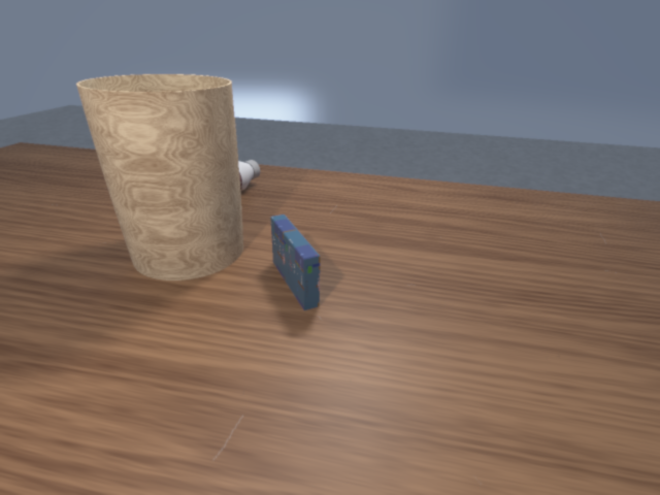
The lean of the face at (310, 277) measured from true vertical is 0 deg.
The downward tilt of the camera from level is 30 deg.
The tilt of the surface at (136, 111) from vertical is 0 deg.
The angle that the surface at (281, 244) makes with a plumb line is 0 deg.
